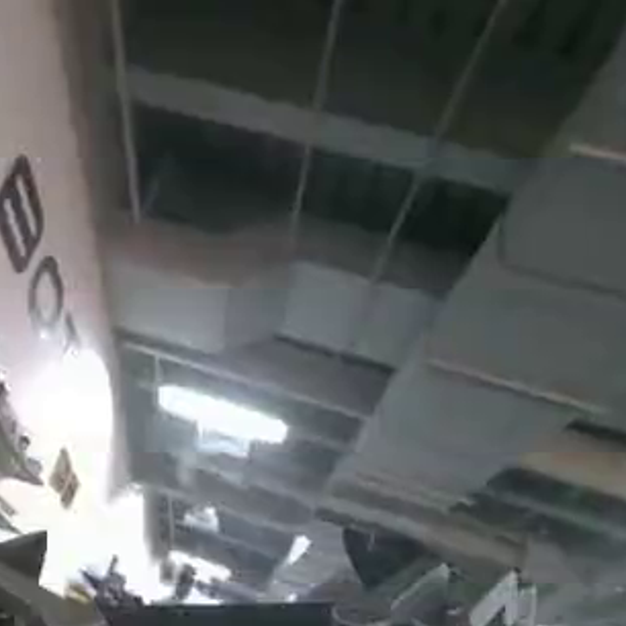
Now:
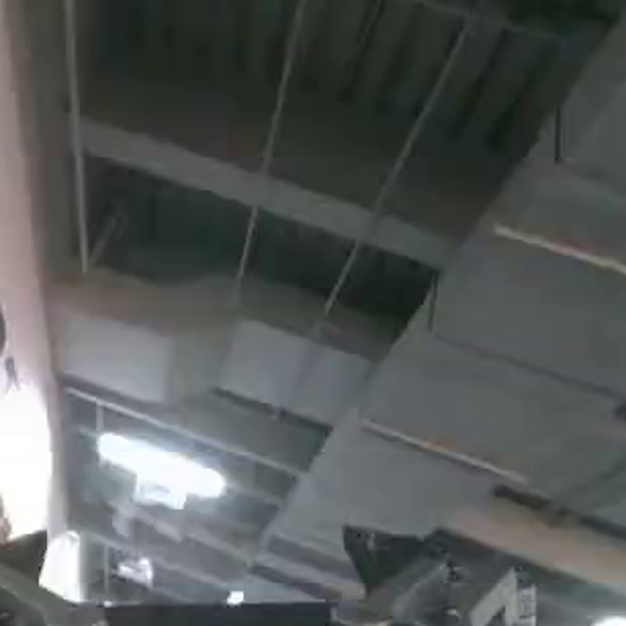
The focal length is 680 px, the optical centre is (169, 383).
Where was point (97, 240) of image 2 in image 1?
[147, 191]
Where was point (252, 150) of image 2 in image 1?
[303, 85]
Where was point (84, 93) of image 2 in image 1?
[129, 39]
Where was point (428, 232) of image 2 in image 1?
[495, 156]
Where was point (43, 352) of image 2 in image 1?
[101, 307]
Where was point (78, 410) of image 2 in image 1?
[137, 363]
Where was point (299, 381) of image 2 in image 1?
[361, 322]
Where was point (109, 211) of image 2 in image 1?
[159, 161]
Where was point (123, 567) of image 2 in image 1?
[188, 517]
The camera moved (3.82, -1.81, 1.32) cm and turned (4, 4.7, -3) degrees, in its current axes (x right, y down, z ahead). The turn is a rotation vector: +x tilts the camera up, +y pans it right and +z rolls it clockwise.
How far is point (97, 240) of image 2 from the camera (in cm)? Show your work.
Match in image 1: (147, 191)
Lens distortion: small
Without the rotation = (147, 191) rotated by (-4, -4.7, 3) degrees = (101, 238)
Parallax in x = 101 − 97 = 4 px, too small to triangulate
Depth ≈ 489.5 cm
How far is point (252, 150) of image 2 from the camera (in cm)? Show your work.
Match in image 1: (303, 85)
Lens distortion: small
Without the rotation = (303, 85) rotated by (-4, -4.7, 3) degrees = (257, 149)
Parallax in x = 257 − 252 = 5 px, too small to triangulate
Depth ≈ 353.5 cm
